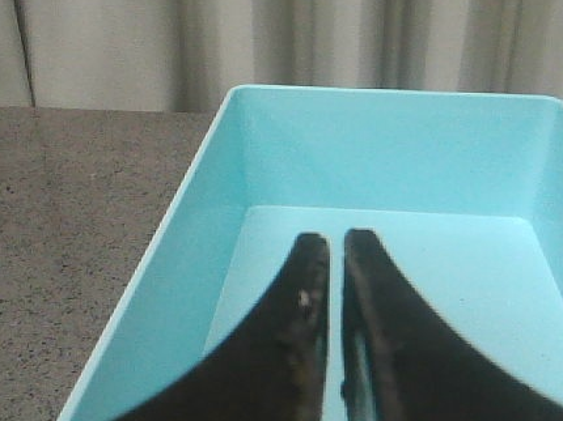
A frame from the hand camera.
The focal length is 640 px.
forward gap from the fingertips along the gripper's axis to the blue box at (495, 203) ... 0.34 m.
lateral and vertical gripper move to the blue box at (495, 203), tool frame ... 0.13 m right, then 0.16 m down.
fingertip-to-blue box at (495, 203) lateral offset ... 0.13 m right.
